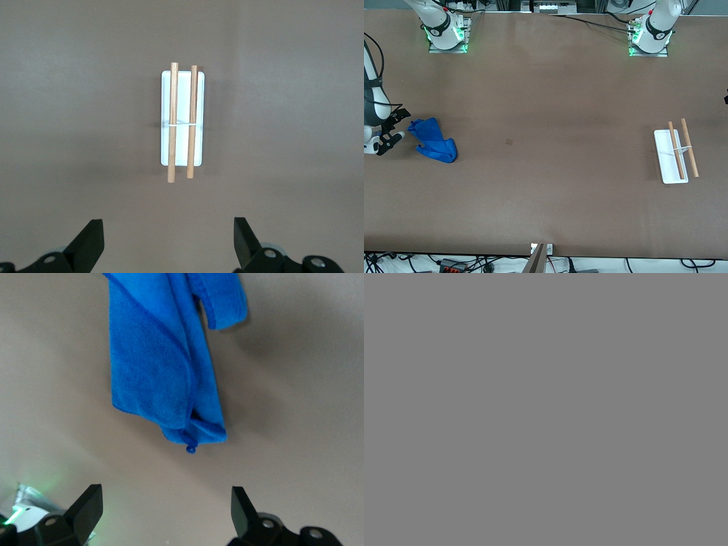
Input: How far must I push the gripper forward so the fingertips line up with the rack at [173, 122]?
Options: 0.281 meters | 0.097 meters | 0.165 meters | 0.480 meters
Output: 0.281 meters
